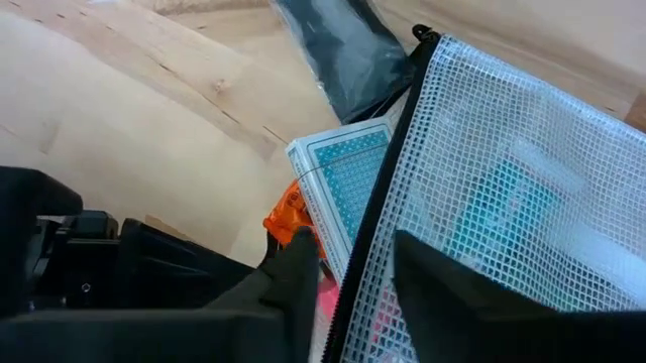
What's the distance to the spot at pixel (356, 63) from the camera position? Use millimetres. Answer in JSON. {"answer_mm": 217}
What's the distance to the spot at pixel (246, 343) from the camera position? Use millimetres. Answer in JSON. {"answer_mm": 36}
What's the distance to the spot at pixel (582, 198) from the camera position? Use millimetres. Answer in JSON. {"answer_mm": 170}
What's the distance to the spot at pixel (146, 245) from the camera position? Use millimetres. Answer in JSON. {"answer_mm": 131}
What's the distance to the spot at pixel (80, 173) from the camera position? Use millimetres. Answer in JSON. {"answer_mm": 255}
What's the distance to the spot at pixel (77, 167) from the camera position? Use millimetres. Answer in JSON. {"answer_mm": 255}
